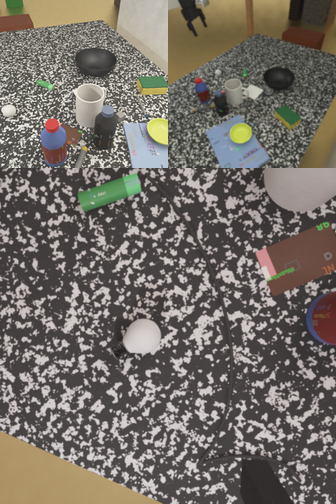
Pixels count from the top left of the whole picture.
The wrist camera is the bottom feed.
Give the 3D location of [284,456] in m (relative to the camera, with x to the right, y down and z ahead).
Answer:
(0.132, 0.139, 0.416)

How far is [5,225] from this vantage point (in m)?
0.398

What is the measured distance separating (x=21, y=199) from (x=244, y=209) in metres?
0.261

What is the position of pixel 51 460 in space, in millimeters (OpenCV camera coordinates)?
(-367, 392, 1056)

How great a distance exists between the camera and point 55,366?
16.02 inches

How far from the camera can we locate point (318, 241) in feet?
1.329

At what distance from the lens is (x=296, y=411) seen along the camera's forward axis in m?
0.414

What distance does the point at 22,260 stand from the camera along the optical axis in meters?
0.401

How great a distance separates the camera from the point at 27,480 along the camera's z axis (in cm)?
105.8

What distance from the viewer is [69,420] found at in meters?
0.410

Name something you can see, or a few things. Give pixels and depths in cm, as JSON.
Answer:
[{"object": "card", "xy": [301, 258], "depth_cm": 40.6}, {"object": "battery", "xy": [110, 192], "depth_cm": 37.9}, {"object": "bulb", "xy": [139, 339], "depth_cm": 36.9}]

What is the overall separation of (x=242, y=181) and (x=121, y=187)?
0.136m

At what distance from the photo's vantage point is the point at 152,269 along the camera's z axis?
404 mm

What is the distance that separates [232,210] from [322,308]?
0.475 feet

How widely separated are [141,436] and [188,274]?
19.9 cm
